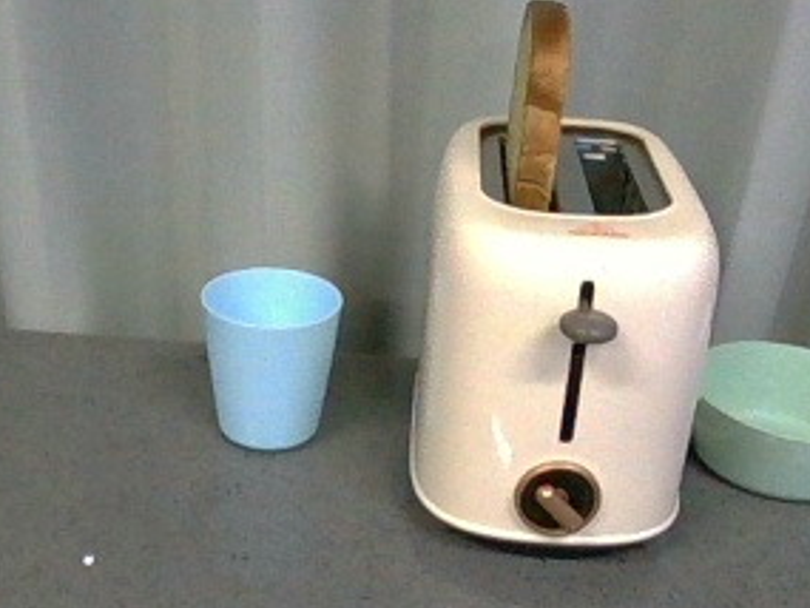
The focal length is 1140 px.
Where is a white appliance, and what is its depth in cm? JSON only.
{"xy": [569, 311], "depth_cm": 48.3}
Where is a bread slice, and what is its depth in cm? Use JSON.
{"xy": [544, 55], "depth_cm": 51.6}
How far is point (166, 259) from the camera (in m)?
0.77
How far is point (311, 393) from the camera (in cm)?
63.5
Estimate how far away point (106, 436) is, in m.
0.67
